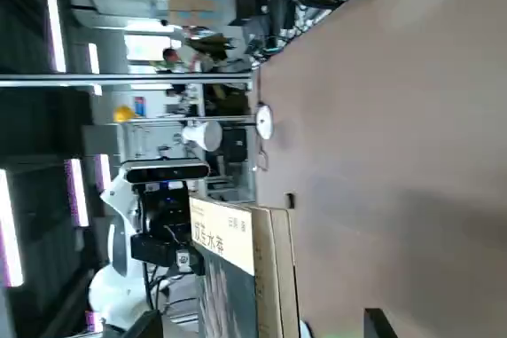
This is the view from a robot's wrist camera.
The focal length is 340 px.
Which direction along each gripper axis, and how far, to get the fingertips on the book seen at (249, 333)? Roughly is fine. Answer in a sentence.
I'd say 21 mm to the left, 78 mm down and 120 mm forward.
